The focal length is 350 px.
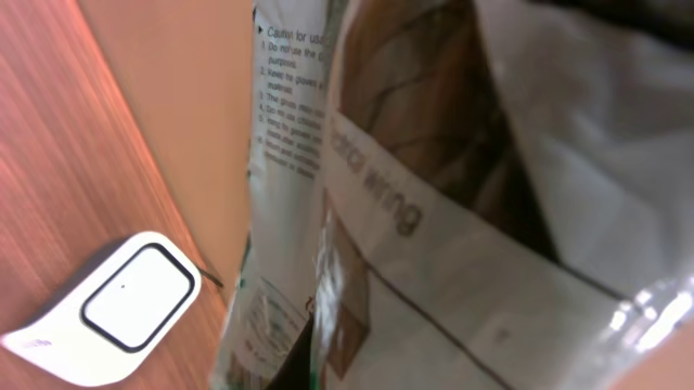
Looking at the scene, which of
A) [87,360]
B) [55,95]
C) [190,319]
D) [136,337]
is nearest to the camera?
[87,360]

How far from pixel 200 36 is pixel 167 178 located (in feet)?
0.609

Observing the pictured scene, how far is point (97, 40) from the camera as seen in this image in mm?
396

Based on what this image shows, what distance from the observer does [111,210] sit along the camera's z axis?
0.376 meters

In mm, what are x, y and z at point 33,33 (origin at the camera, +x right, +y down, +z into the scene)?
(-303, -157, 340)

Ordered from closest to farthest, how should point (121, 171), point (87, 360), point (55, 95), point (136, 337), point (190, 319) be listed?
1. point (87, 360)
2. point (136, 337)
3. point (55, 95)
4. point (121, 171)
5. point (190, 319)

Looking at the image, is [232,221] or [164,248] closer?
[164,248]

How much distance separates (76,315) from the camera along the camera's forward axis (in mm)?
274

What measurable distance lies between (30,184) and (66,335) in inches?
5.64

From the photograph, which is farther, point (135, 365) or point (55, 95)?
point (55, 95)

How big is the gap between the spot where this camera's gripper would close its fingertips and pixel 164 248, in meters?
0.289

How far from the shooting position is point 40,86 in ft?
1.105

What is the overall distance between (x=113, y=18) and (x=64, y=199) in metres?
0.209

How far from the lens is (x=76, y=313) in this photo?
0.274 metres

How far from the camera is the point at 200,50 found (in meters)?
0.365

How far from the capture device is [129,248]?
305mm

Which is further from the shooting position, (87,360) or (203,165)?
(203,165)

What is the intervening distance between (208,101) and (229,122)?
0.105 ft

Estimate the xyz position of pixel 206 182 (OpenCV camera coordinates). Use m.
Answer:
(-0.169, -0.014, 0.432)

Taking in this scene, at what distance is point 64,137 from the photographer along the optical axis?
0.347 metres

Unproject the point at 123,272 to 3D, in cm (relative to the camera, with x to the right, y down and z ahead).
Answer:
(-19.0, 6.8, 30.0)

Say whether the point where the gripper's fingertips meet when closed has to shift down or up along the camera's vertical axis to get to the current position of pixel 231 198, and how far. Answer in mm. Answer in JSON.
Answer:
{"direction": "up", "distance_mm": 29}

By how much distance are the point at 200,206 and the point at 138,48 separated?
19.5 centimetres

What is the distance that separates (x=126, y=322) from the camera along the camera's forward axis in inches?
11.88

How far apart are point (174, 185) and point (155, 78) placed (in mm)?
133

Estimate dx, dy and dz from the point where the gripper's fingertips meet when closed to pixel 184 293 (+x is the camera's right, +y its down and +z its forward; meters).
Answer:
(-0.156, 0.063, 0.249)
